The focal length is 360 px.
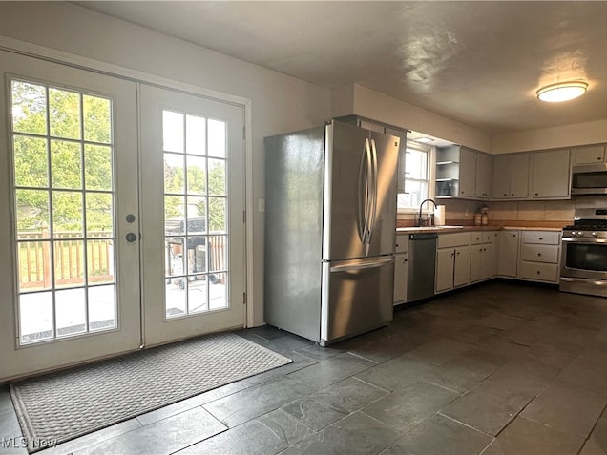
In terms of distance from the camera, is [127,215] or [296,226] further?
[296,226]

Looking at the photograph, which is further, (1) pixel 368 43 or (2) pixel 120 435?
(1) pixel 368 43

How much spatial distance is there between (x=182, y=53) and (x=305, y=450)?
2.84 metres

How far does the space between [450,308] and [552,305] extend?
1.30 m

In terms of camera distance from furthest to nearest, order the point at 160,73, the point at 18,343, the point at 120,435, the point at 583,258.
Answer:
the point at 583,258, the point at 160,73, the point at 18,343, the point at 120,435

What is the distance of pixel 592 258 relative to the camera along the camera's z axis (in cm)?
489

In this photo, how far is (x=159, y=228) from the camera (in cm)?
280

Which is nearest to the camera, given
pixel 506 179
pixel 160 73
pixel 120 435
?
pixel 120 435

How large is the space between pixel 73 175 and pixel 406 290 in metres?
3.31

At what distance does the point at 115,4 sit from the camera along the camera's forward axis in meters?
2.32

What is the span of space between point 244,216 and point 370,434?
2.07 m

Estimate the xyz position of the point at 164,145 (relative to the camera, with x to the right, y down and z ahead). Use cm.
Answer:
(-108, -64, 281)

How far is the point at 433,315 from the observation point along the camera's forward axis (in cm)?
388

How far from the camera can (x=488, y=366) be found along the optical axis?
2570mm

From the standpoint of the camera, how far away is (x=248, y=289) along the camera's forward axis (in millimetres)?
3342

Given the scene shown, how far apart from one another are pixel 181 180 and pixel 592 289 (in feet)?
17.6

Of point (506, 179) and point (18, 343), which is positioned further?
point (506, 179)

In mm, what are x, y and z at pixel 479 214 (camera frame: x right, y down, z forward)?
(3087, -235, 6348)

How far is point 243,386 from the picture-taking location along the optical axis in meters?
2.22

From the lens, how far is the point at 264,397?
210 cm

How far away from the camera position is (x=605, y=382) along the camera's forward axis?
2.34m

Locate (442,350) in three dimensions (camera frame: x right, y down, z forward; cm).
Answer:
(110, 97, 287)

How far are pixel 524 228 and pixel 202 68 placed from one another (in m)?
5.10
